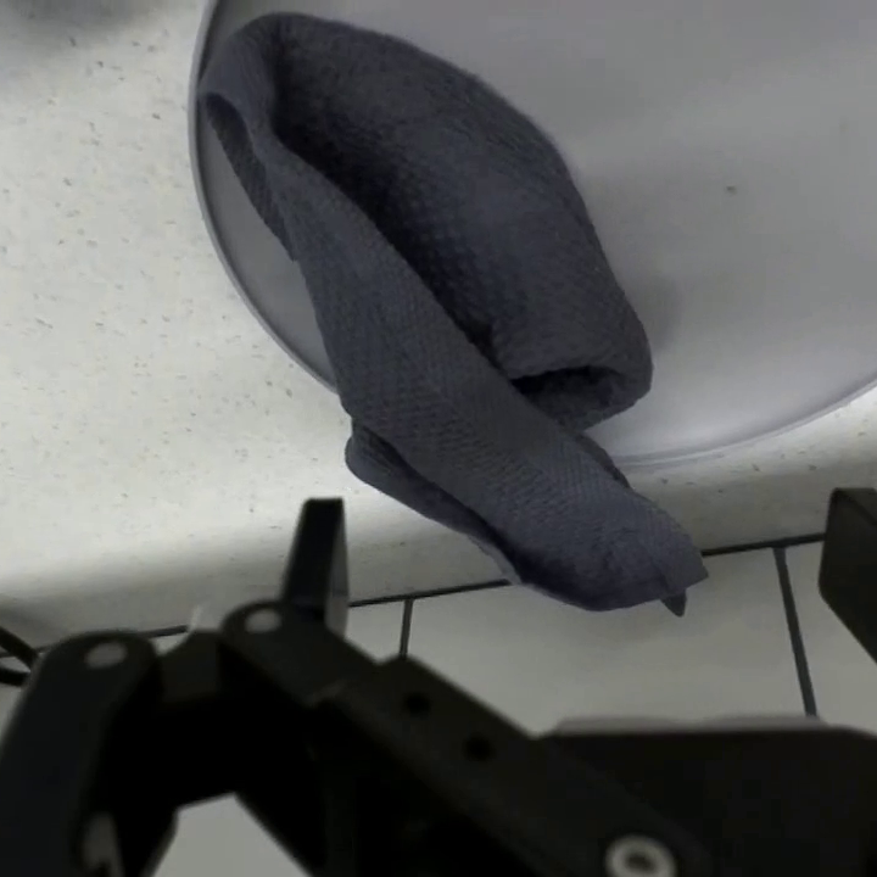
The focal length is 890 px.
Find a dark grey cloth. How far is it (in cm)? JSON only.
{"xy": [407, 184], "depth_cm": 27.2}
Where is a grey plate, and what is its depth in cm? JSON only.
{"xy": [814, 141], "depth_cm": 27.5}
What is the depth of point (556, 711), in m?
0.436
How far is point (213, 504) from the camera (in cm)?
46.6
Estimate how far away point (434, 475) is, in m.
0.314
